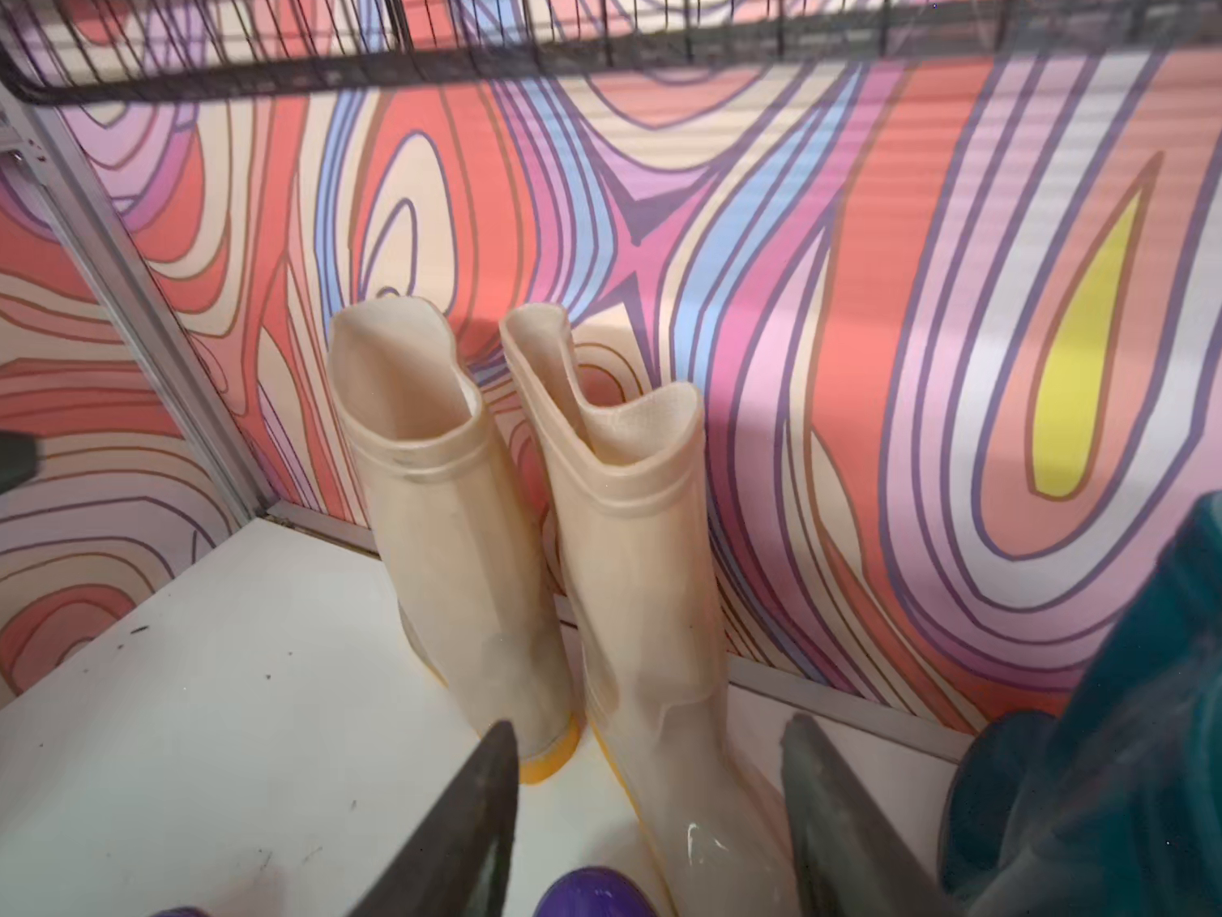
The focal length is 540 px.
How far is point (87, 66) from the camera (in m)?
0.41
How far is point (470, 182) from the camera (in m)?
0.34
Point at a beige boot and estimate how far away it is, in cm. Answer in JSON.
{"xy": [458, 543], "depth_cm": 23.5}
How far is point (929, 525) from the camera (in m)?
0.32
